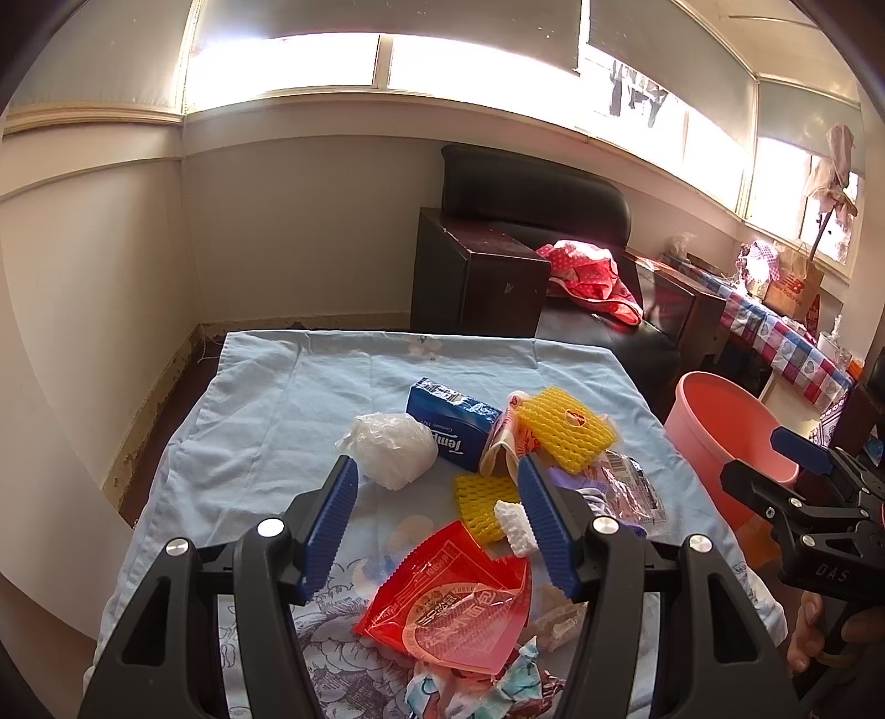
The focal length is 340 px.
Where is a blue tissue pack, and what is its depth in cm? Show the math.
Position in the image: (459, 420)
Endpoints: (407, 406), (487, 441)
Size in pixels = √((487 - 407)² + (441 - 406)²) = 87 px
Physical size ≈ 7.2 cm
Distance from the camera = focal length × physical size / size in pixels = 340 × 7.2 / 87 = 28.1 cm
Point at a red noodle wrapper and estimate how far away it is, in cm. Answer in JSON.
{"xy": [453, 608], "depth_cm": 15.5}
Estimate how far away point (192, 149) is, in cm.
77.6
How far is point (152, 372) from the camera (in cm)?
85.3
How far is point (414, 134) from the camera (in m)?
0.980
